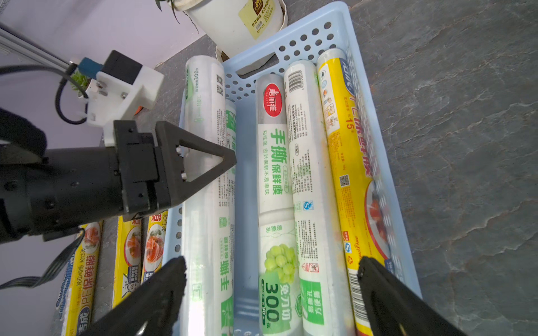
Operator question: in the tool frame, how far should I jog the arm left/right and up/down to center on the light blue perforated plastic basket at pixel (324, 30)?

63mm right / 120mm up

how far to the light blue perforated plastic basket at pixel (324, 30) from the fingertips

249mm

